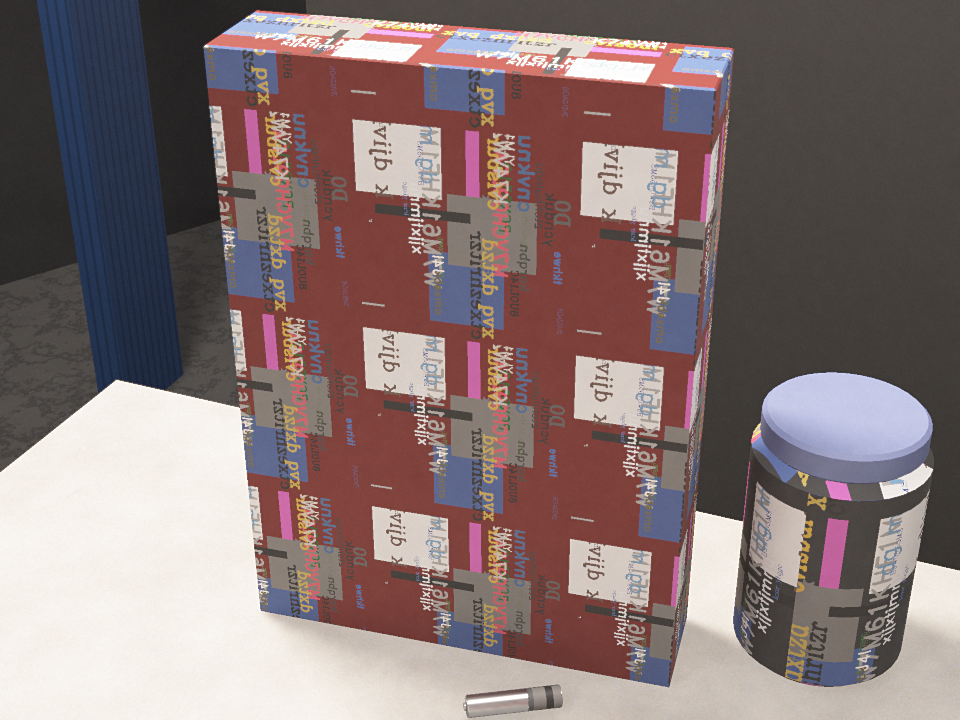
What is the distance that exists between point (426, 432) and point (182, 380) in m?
1.849

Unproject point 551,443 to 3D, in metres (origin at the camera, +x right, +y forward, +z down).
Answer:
(0.031, 0.630, 0.036)

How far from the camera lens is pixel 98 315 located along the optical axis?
2.236 metres

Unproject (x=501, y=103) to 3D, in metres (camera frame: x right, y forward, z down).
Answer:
(0.008, 0.561, -0.100)

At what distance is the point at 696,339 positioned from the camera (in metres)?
0.586

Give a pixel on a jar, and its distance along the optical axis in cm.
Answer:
(832,527), 62.8 cm

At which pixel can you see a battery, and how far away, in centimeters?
(513, 701), 65.8 centimeters

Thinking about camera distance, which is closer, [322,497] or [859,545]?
[859,545]

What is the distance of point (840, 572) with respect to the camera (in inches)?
25.14

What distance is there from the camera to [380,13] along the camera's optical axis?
1072mm

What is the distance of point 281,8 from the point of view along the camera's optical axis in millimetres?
2911

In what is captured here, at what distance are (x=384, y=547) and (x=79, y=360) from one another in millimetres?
1923

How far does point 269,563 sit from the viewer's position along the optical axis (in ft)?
2.331

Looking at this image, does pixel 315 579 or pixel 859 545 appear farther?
pixel 315 579

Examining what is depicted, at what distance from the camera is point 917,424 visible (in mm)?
635

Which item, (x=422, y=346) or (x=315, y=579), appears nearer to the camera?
(x=422, y=346)

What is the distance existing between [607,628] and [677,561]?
0.177 ft

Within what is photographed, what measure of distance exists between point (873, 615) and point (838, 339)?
0.426 m

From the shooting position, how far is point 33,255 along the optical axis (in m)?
2.769
